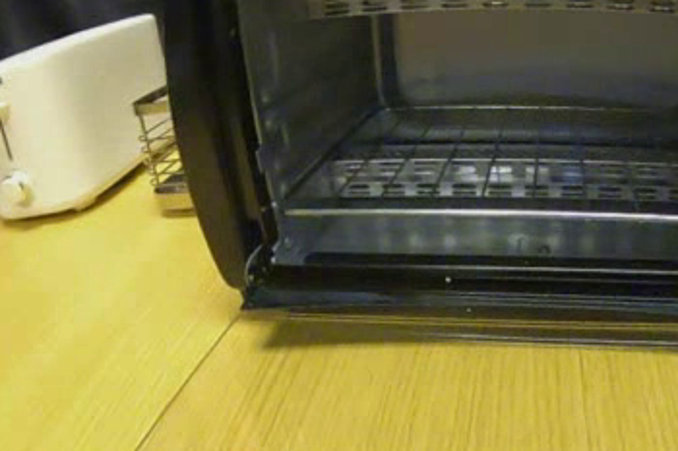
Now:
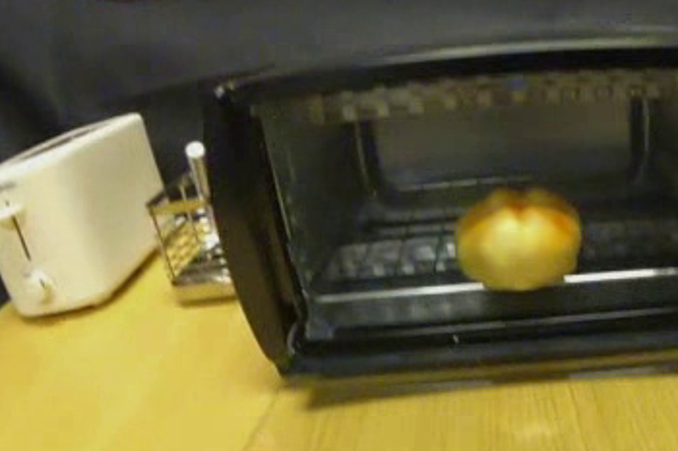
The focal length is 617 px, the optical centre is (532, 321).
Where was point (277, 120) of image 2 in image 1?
[262, 7]
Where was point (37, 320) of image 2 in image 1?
[15, 224]
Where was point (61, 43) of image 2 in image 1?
out of view
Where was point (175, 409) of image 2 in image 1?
[125, 336]
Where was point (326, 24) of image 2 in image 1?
out of view
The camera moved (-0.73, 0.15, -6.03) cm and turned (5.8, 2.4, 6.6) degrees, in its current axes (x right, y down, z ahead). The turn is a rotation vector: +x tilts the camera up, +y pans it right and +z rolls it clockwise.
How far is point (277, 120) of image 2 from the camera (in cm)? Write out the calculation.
Match in image 1: (262, 7)
Lens distortion: too large to triangulate
Estimated depth ~ 28.4 cm
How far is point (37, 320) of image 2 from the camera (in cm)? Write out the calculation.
Match in image 1: (15, 224)
Lens distortion: too large to triangulate
Estimated depth ~ 43.6 cm
